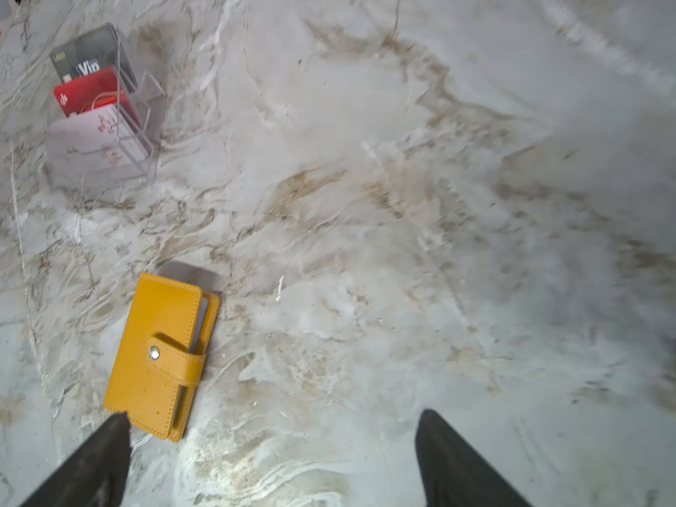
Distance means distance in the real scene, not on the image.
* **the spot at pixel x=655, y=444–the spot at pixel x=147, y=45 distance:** 49.2 centimeters.
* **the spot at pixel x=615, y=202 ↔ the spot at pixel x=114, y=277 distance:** 36.8 centimeters.
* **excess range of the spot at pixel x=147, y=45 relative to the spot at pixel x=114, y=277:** 5.3 centimeters.
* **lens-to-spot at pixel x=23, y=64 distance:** 42.7 centimeters.
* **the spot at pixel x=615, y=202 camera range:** 21.4 centimeters.
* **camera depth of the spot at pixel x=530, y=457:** 20.2 centimeters.
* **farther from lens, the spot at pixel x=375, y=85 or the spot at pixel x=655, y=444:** The spot at pixel x=375, y=85.
